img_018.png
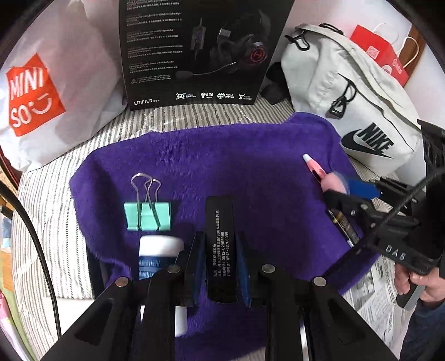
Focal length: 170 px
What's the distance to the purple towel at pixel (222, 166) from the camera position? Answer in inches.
7.4 inches
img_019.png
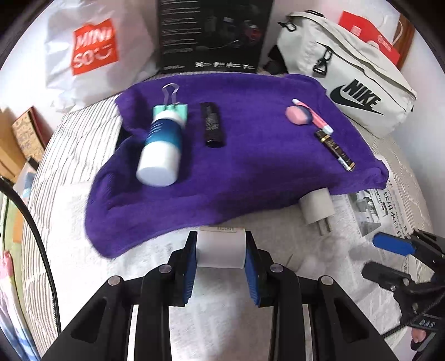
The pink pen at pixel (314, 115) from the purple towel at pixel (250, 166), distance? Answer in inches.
6.3 inches
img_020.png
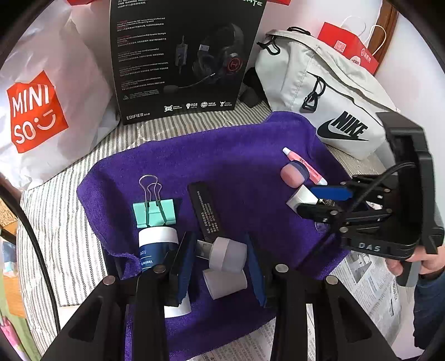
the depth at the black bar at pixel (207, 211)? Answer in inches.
6.7 inches
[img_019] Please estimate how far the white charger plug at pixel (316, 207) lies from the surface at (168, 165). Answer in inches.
5.4 inches
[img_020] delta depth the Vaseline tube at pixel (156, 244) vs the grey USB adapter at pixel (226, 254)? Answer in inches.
0.9 inches
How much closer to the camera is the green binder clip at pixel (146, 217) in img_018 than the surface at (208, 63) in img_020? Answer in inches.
2.5 inches
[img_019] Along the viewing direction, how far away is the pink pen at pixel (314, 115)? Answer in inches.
8.8 inches
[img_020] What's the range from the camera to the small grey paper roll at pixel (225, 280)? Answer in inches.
4.9 inches
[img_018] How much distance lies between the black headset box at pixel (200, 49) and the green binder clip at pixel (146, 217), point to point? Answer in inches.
8.1 inches
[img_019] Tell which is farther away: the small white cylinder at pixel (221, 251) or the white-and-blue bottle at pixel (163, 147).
the white-and-blue bottle
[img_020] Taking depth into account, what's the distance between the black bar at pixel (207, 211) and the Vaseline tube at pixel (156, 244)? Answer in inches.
2.5 inches
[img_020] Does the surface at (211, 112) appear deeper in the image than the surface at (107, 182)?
yes
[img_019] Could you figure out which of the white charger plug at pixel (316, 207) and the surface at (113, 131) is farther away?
the surface at (113, 131)
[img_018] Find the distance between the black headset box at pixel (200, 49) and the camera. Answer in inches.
6.3 inches
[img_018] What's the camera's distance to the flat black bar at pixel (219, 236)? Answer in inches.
4.6 inches
